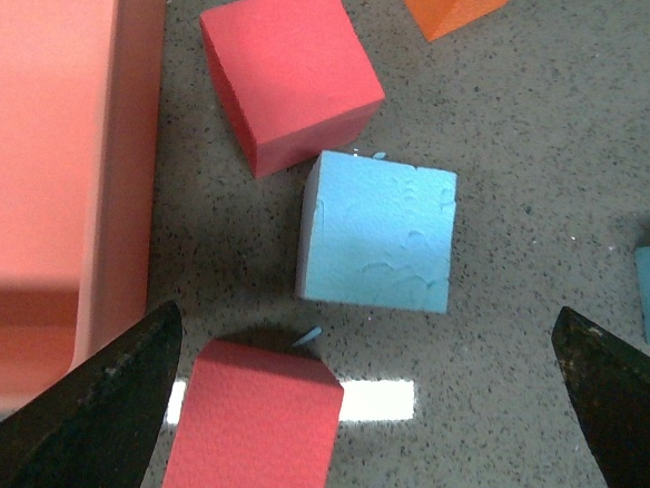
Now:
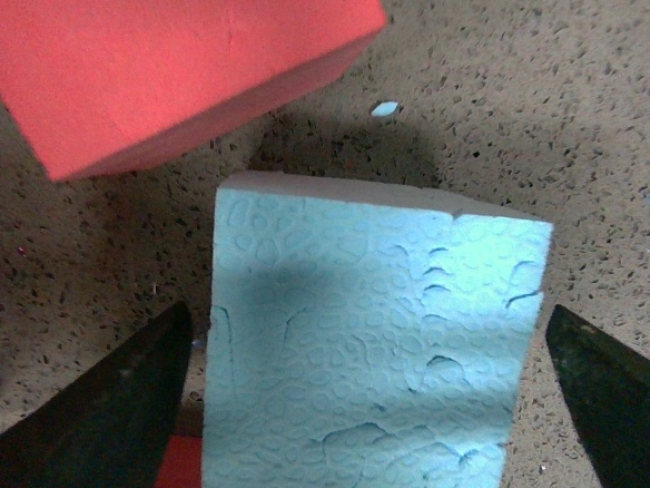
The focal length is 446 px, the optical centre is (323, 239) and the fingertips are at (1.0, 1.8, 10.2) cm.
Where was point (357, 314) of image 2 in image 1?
[377, 207]
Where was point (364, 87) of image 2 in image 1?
[368, 145]
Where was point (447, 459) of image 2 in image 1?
[421, 284]
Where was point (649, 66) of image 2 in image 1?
[514, 141]
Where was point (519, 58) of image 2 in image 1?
[446, 134]
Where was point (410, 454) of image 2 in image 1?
[403, 280]
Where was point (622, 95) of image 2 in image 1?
[502, 155]
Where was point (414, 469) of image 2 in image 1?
[406, 288]
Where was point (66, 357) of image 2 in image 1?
[191, 288]
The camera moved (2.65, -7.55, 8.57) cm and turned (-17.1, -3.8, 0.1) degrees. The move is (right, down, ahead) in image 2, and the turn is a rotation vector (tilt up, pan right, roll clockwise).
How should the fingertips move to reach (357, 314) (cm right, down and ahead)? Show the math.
Match in image 1: (377, 207)
Lens distortion: small
With the camera's turn undone = (377, 207) rotated by (17.1, 3.8, -0.1) degrees = (412, 65)
Parallax in y = 65 - 314 = -249 px
Pixels from centre = 65 - 239 = -174 px
Depth = (focal length * move down - pixels from centre * move ahead) / parallax = (446 * (-7.55) - (-174) * 8.57) / (-249) = (-3367.3 - (-1491.18)) / (-249) = -1876.12 / (-249) = 7.5 cm
Right of the camera = (x - centre x) * depth / focal length = (357 - 323) * 7.5 / 446 = 0.6 cm
Down from the camera = (y - centre y) * depth / focal length = (314 - 239) * 7.5 / 446 = 1.3 cm
Offset = (right, down, depth) - fingertips = (0.6, 1.3, 7.5) - (1.0, 1.8, 10.2) = (-0.4, -0.5, -2.7) cm
Between the fingers? maybe
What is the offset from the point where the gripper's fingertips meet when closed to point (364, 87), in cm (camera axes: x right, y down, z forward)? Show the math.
Match in image 1: (368, 145)
Lens distortion: small
With the camera's turn undone = (368, 145) rotated by (17.1, 3.8, -0.1) degrees = (405, -10)
Parallax in y = -10 - 87 = -97 px
Pixels from centre = -10 - 239 = -249 px
Depth = (focal length * move down - pixels from centre * move ahead) / parallax = (446 * (-7.55) - (-249) * 8.57) / (-97) = (-3367.3 - (-2133.93)) / (-97) = -1233.37 / (-97) = 12.7 cm
Right of the camera = (x - centre x) * depth / focal length = (364 - 323) * 12.7 / 446 = 1.2 cm
Down from the camera = (y - centre y) * depth / focal length = (87 - 239) * 12.7 / 446 = -4.3 cm
Offset = (right, down, depth) - fingertips = (1.2, -4.3, 12.7) - (1.0, 1.8, 10.2) = (0.2, -6.1, 2.5) cm
Between the fingers? no
